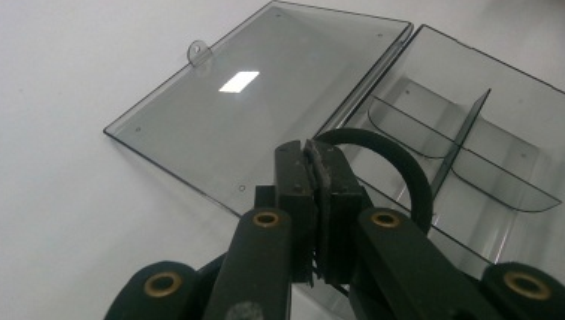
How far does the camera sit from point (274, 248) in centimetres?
6.4

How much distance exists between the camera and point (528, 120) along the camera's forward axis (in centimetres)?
22.6

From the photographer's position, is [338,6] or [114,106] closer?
[114,106]

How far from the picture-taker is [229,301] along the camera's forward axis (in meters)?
0.051

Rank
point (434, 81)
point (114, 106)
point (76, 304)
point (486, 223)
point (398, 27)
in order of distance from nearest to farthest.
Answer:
1. point (76, 304)
2. point (486, 223)
3. point (114, 106)
4. point (434, 81)
5. point (398, 27)

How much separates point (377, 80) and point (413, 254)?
0.148 m

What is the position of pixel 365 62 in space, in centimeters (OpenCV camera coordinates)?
(6.6, -7.8, 26.1)

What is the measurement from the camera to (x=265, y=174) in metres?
0.201

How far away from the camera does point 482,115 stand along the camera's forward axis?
0.242 meters

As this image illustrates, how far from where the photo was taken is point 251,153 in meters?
0.208

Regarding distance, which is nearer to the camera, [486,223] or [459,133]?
[486,223]

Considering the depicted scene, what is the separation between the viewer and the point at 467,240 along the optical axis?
0.621ft

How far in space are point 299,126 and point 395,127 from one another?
0.067 meters

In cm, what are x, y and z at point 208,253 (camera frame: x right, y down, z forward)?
(-4.0, 5.1, 17.4)

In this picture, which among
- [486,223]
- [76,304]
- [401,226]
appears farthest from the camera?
[486,223]

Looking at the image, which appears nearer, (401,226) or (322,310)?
(401,226)

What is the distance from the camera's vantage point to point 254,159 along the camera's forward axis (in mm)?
206

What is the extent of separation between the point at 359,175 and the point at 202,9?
19.6cm

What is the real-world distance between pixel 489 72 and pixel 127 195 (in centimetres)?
24.0

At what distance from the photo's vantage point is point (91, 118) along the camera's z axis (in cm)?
21.0

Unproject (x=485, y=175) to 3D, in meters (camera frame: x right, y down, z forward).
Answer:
(0.131, 0.010, 0.213)

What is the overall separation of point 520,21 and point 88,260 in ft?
1.297

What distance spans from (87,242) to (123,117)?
8.5 cm
